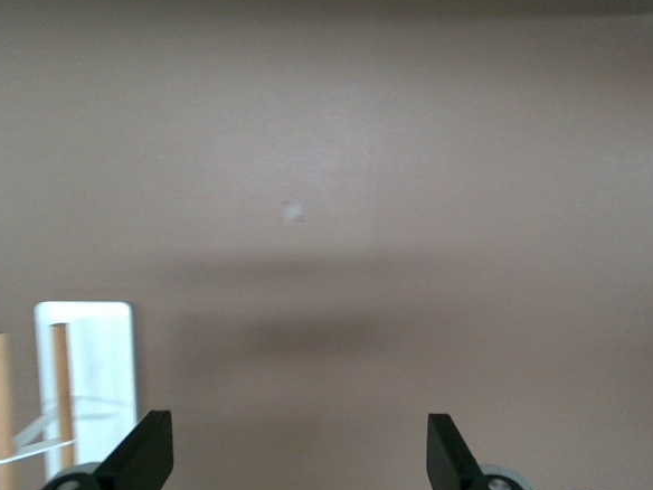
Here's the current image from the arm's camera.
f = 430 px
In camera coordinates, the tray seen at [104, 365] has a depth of 516 mm.
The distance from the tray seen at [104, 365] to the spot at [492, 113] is 550 mm.
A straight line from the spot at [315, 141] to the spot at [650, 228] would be 427 mm long.
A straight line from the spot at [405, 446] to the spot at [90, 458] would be 396 mm long.
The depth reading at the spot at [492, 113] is 509 mm.
